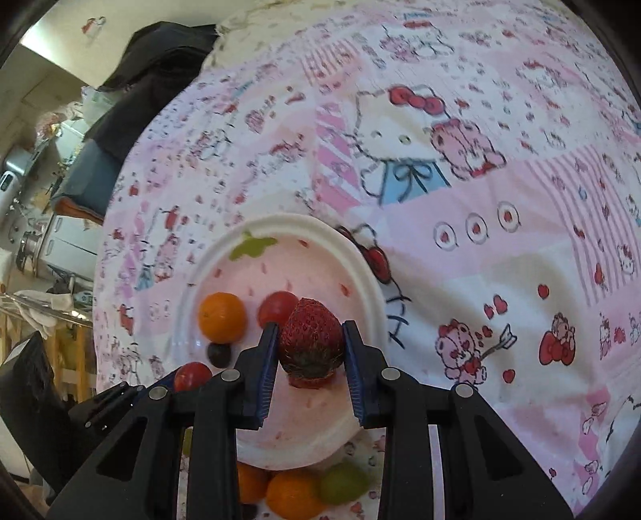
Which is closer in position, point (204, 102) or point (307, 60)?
point (307, 60)

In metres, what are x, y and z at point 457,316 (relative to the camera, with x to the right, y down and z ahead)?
(0.082, 0.028, 0.119)

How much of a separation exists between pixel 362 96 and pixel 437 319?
0.214 metres

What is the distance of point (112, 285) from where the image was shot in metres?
0.301

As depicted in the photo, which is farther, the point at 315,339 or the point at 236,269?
the point at 236,269

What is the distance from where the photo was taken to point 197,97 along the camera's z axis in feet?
1.417

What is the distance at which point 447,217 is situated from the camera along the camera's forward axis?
0.132 meters

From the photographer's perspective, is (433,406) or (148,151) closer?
(433,406)

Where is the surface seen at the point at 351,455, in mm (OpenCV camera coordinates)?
(27, 123, 124)

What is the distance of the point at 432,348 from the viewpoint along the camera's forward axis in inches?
5.03

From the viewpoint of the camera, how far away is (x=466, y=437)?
4.6 cm

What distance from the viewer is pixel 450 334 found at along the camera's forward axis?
0.122m

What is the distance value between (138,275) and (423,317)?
341 millimetres

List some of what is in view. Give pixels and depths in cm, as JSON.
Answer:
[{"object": "plate", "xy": [360, 260], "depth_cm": 14.7}, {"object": "strawberry", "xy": [310, 340], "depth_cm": 10.2}]

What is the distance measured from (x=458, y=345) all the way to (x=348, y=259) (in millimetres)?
88

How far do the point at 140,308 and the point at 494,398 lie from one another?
14.51 inches

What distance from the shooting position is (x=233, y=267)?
220mm

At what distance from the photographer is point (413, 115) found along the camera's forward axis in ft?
0.536
